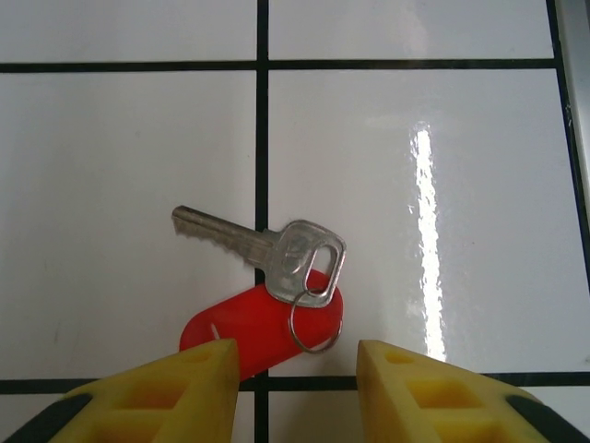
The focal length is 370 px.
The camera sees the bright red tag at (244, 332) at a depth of 104 millimeters.
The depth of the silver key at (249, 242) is 109 millimeters.
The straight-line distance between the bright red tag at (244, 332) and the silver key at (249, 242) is 26 millimeters.
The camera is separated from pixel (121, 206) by 112 millimeters.
